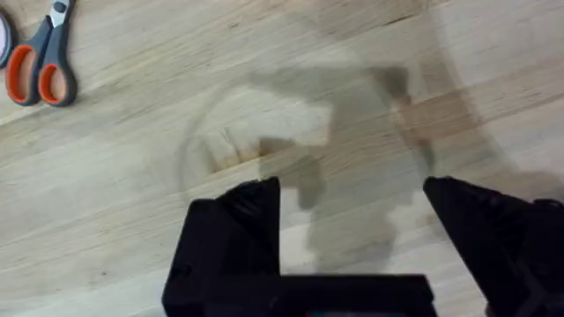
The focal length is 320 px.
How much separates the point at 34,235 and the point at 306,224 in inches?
13.39

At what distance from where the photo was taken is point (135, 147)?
14.91 inches

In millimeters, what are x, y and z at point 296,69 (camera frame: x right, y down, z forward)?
(19, -102, 354)

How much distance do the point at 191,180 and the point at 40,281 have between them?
0.243m

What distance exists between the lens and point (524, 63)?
1.104ft

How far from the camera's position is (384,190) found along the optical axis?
1.197 feet

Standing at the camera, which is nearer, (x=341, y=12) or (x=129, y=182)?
(x=341, y=12)

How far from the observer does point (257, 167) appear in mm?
372

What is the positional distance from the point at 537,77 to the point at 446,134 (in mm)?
107

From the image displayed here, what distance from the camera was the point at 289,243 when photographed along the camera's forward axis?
0.381 meters

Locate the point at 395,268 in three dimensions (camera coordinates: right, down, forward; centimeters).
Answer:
(13.6, 12.5, 37.6)

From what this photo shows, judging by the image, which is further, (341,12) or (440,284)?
(440,284)

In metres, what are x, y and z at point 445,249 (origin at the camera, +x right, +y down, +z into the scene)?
(0.191, 0.101, 0.369)

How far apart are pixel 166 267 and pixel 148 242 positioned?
3.8 cm

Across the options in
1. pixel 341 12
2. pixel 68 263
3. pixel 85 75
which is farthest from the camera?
pixel 68 263

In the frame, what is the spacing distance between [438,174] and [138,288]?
0.385 metres

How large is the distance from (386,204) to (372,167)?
0.046 metres

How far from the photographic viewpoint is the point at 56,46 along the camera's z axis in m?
0.359

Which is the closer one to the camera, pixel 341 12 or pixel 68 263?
pixel 341 12

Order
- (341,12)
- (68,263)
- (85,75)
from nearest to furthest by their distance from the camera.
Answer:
(341,12)
(85,75)
(68,263)

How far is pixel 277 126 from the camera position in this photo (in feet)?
1.193

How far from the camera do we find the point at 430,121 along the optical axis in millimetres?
351

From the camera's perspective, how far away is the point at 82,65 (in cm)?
37.1
